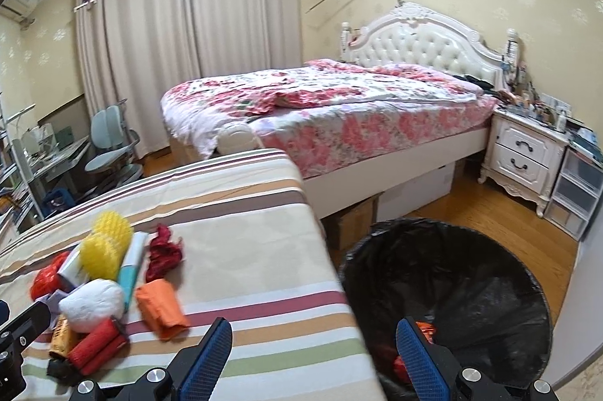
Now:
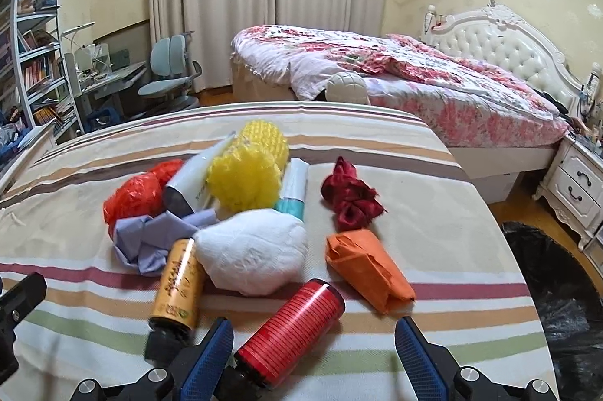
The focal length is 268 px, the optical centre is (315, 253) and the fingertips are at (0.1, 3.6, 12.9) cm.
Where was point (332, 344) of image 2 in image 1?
[120, 364]
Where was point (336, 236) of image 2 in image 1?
[139, 288]
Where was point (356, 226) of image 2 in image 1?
[154, 278]
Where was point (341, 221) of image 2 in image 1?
[147, 276]
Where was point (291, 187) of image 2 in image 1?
[128, 256]
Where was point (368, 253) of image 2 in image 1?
[148, 297]
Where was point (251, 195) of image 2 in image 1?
[102, 270]
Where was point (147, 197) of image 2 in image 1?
[47, 282]
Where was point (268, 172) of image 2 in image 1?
[106, 252]
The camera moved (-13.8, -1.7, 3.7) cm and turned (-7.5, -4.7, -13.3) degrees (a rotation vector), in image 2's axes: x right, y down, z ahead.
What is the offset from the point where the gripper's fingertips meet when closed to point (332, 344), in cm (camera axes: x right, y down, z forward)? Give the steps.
In image 1: (120, 364)
Lens distortion: too large to triangulate
Depth ≈ 12.5 cm
Right of the camera ≈ 0.9 cm
Down from the camera ≈ 4.4 cm
Offset = (right, down, depth) - fingertips = (0.9, 4.4, 12.5) - (0.1, 3.6, 12.9) = (0.8, 0.8, -0.4) cm
Would closing now pinch that exact spot? yes
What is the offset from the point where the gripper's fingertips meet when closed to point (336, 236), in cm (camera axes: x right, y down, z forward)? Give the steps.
In image 1: (139, 288)
Lens distortion: too large to triangulate
Depth ≈ 15.0 cm
Right of the camera = (x - centre x) * depth / focal length = (336 - 315) * 15.0 / 268 = 1.2 cm
Down from the camera = (y - centre y) * depth / focal length = (236 - 253) * 15.0 / 268 = -1.0 cm
Offset = (right, down, depth) - fingertips = (1.2, -1.0, 15.0) - (0.1, 3.6, 12.9) = (1.1, -4.6, 2.1) cm
Would closing now pinch that exact spot? no
